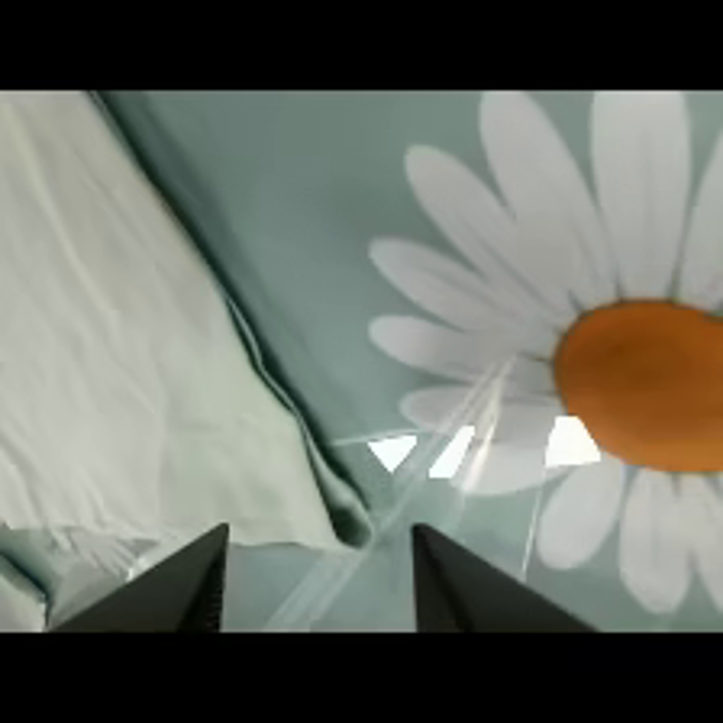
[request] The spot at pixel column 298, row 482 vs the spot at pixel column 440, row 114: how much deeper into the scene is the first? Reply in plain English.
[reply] 4.3in, approximately.
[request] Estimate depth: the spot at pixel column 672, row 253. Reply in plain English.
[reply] Close to 5.0in.
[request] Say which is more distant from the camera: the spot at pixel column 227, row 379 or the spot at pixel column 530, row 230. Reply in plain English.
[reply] Looks like the spot at pixel column 227, row 379.
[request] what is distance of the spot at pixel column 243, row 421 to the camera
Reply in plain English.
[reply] The camera is 9.5in from the spot at pixel column 243, row 421.
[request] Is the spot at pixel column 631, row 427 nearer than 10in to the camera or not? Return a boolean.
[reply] true
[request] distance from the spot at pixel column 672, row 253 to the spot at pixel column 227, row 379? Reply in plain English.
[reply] They're about 5.4in apart.
